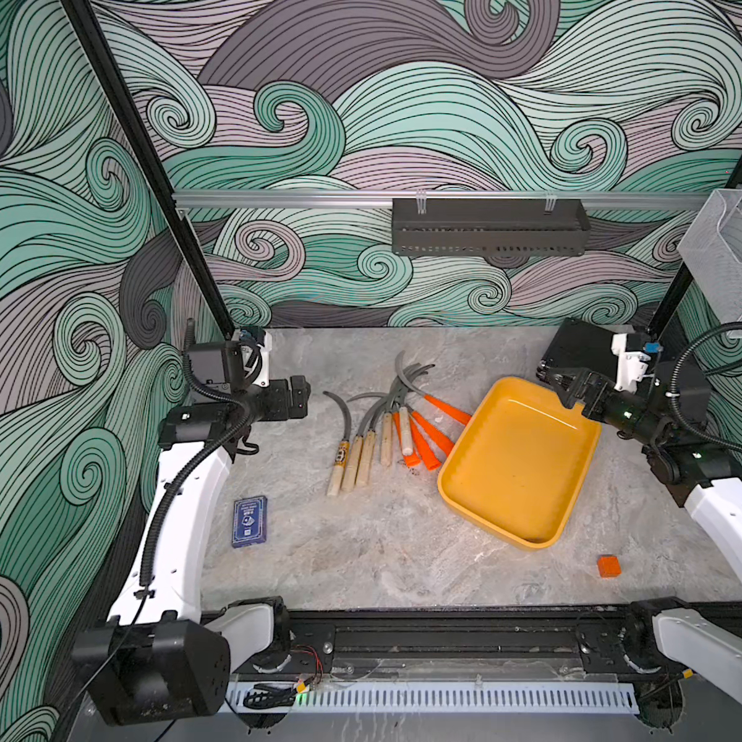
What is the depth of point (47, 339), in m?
0.679
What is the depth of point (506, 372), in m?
1.145
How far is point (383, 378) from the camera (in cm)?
114.2
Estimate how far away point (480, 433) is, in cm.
100.3
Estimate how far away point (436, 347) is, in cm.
120.0
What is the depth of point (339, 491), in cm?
92.5
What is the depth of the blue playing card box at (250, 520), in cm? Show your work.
Real size ≈ 9.5 cm
Endpoints: (250, 496), (250, 545)
Size in the image = 545 − 496 = 49 px
Focal length ≈ 450 px
Depth = focal length × real size ÷ size in the image = 450 × 9.5 ÷ 49 = 87.2 cm
